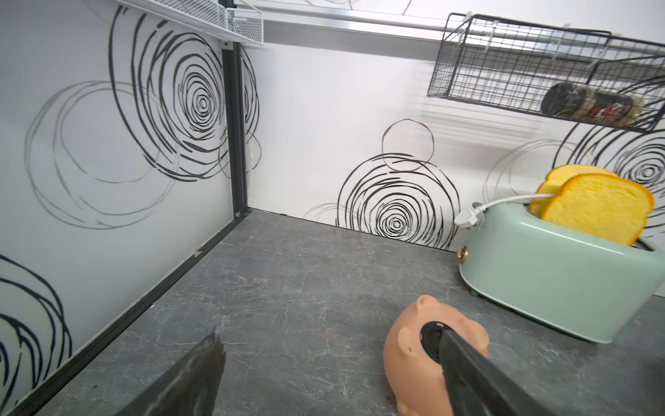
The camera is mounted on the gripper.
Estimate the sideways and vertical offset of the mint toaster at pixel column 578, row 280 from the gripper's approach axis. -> right by 14.4 inches, then down by 6.1 inches
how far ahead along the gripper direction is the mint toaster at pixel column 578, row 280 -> 7.9 inches
